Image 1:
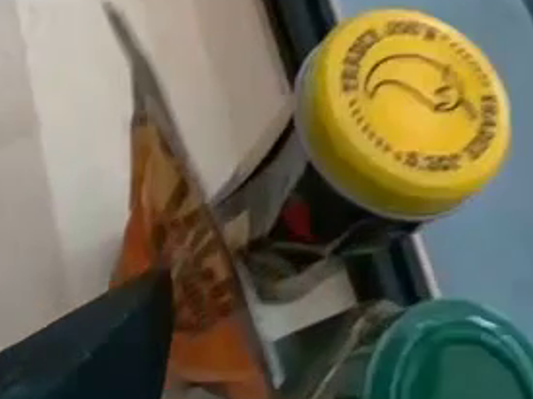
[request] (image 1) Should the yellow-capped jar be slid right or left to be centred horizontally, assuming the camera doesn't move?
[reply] left
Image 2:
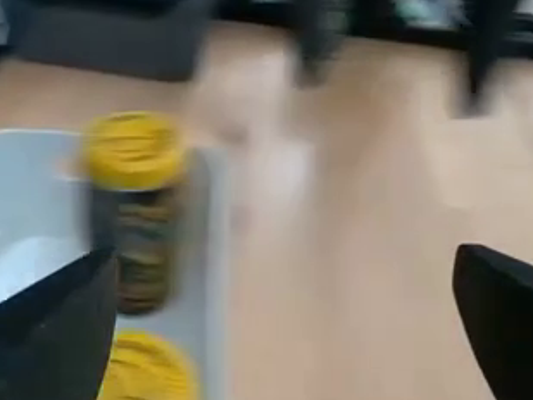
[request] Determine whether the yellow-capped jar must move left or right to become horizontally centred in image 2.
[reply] right
